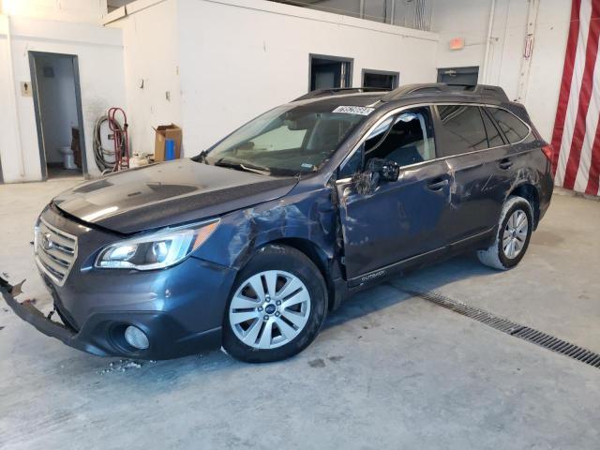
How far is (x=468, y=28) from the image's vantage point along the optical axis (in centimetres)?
916

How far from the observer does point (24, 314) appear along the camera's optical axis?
2338mm

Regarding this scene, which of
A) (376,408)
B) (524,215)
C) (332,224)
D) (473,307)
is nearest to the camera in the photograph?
(376,408)

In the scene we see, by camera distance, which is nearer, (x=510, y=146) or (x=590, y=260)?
(x=510, y=146)

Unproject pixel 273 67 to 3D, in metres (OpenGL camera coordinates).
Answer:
(-0.44, 2.60, -7.79)

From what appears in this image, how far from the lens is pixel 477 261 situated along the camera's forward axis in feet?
14.0

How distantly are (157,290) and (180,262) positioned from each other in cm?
16

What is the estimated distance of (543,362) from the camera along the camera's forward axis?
2623 millimetres

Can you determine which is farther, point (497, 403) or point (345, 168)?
point (345, 168)

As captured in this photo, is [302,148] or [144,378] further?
[302,148]

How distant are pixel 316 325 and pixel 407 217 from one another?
0.89 m

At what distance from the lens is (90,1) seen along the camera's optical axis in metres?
8.77

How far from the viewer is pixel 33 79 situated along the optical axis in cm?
779

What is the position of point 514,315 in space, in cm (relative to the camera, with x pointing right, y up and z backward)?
(147, -62, -322)

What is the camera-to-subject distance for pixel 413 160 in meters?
3.03

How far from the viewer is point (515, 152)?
12.2 ft

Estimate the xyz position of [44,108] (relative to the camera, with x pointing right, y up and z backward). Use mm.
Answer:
(-5195, 2373, -9578)

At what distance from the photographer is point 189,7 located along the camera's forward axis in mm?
6734

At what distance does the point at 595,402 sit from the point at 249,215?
1907 millimetres

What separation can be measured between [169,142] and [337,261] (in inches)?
193

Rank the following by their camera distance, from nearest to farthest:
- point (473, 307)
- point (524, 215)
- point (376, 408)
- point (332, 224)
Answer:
point (376, 408) → point (332, 224) → point (473, 307) → point (524, 215)

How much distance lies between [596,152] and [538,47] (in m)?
2.08

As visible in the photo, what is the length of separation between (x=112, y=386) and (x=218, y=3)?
6.20 m
